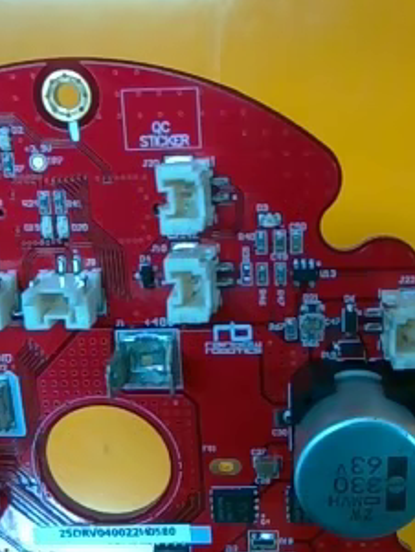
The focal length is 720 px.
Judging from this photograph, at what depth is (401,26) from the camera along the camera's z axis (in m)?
0.20

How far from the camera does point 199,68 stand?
207 mm

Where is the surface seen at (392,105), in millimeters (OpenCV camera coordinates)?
(53, -49, 205)

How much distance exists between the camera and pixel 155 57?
0.21 m

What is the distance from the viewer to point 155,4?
204mm

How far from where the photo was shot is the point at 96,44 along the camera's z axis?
20.8cm

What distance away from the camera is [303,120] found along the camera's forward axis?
0.21m

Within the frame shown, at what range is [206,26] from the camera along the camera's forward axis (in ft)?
0.67

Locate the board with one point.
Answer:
[112, 354]

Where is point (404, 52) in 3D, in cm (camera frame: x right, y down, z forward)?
(5.6, -6.3, 20.1)

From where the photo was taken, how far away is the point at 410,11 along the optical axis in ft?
0.65
